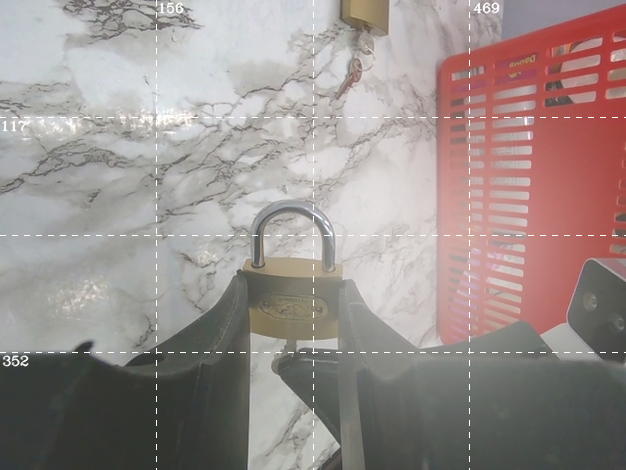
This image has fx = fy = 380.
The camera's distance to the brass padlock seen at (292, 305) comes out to 4.4 inches.
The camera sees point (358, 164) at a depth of 14.0 inches.
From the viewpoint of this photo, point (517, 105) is 15.4 inches away.
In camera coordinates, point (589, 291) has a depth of 7.5 inches.
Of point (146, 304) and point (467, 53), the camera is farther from point (467, 53).
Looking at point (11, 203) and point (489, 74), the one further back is point (489, 74).
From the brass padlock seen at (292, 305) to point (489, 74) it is 15.6 inches.
